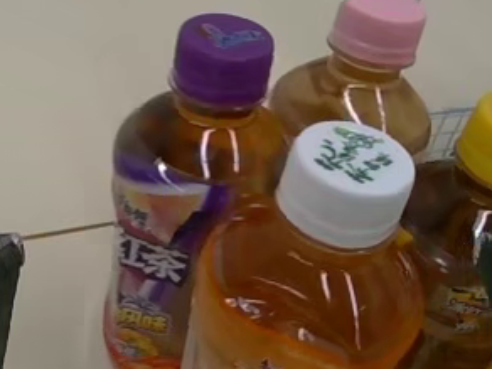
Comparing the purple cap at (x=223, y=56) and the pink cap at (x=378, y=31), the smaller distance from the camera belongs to the purple cap.
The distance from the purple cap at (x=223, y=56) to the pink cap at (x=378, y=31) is 2.4 inches.
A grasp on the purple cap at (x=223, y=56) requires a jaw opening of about 1.1 inches.
